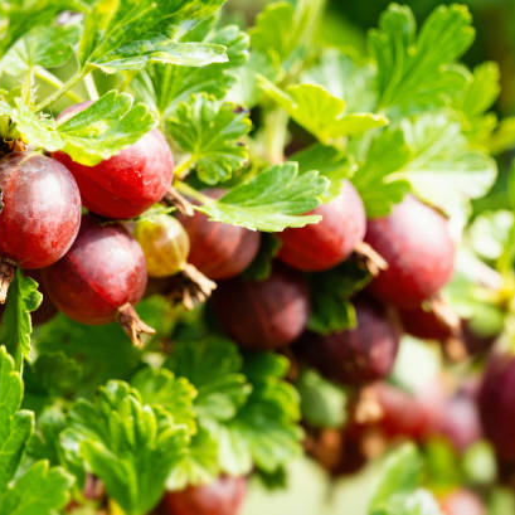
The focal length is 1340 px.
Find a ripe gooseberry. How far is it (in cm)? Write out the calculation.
Location: (33, 214)
Edges: (3, 302), (43, 156)
Apparent size = sqrt((43 - 3)^2 + (302 - 156)^2) = 151 px
Physical size: about 2.6 cm
Depth = focal length * physical size / apparent size = 1340 * 2.6 / 151 = 23.1 cm
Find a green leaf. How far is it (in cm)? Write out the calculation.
Location: (88, 127)
Edges: (22, 134), (155, 122)
Apparent size = sqrt((155 - 22)^2 + (134 - 122)^2) = 134 px
Physical size: about 2.3 cm
Depth = focal length * physical size / apparent size = 1340 * 2.3 / 134 = 23.0 cm
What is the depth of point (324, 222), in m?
0.272
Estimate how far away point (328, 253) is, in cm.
27.7
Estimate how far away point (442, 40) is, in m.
0.295
